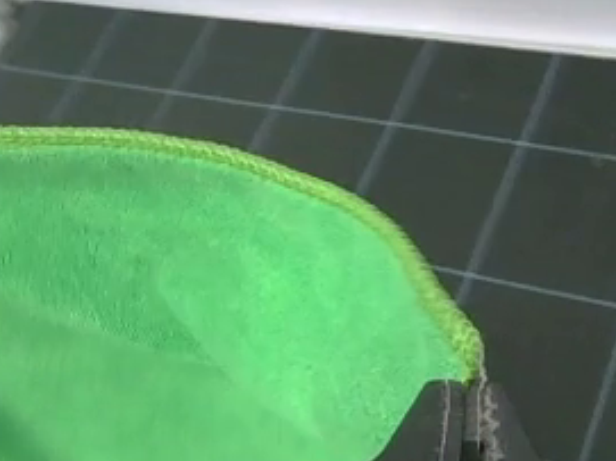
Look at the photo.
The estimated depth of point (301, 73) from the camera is 0.734 metres.
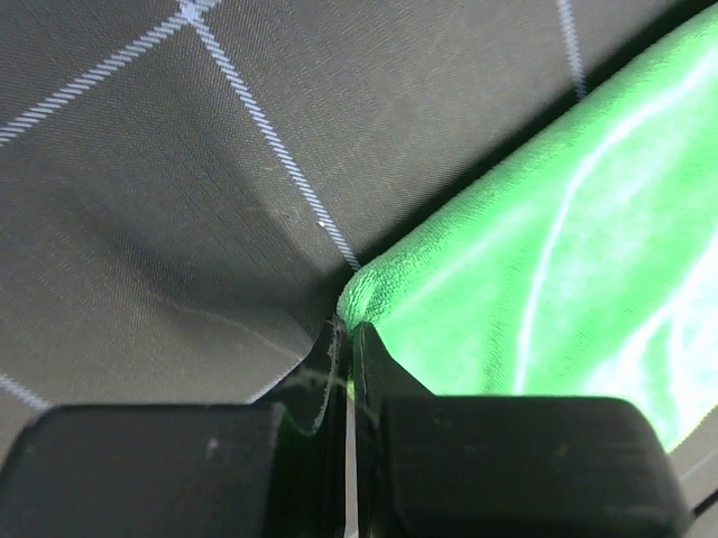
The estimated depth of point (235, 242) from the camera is 0.136 metres.
